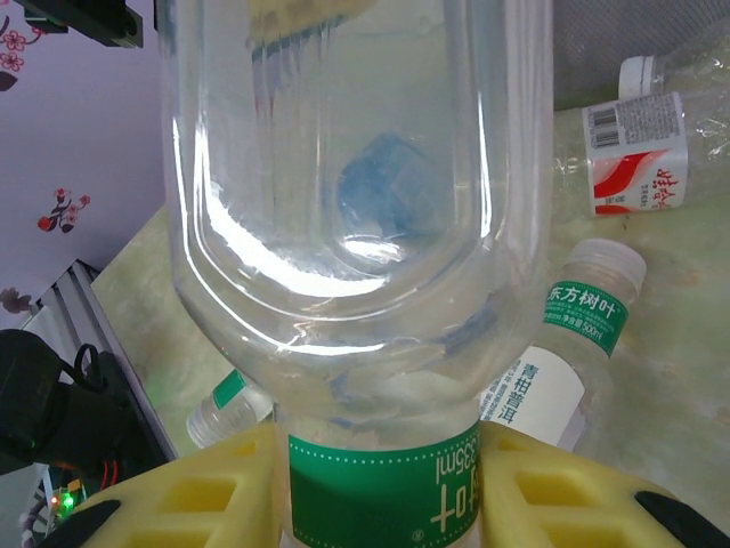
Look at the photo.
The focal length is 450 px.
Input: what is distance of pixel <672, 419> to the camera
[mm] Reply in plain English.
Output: Pixel <672, 419> sits 223 millimeters from the camera.
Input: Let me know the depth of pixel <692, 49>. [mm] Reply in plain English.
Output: The camera sees pixel <692, 49> at a depth of 279 millimeters.
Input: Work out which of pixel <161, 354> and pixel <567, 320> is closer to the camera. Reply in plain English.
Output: Of pixel <161, 354> and pixel <567, 320>, the camera is closer to pixel <567, 320>.
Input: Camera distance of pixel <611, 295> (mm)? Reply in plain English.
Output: Measured from the camera, pixel <611, 295> is 224 millimeters away.
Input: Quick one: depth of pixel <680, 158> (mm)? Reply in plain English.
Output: The camera sees pixel <680, 158> at a depth of 236 millimeters.
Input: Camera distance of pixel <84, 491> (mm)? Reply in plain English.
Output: By my estimate, pixel <84, 491> is 374 millimeters from the camera.
